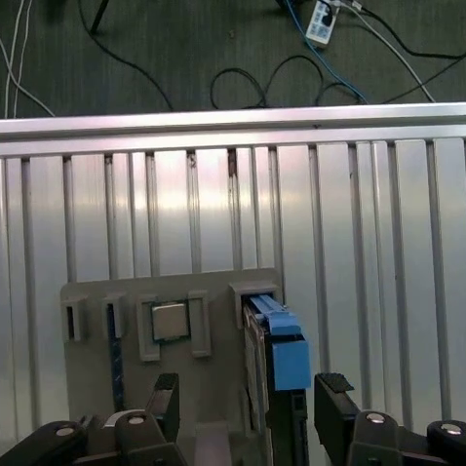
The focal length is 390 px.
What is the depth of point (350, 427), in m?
0.11
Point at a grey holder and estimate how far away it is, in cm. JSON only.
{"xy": [94, 381], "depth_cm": 35.8}
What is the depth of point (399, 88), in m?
1.26
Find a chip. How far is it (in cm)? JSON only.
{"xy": [172, 320], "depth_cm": 35.5}
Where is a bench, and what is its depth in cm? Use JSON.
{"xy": [401, 293], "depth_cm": 38.5}
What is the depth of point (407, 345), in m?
0.38
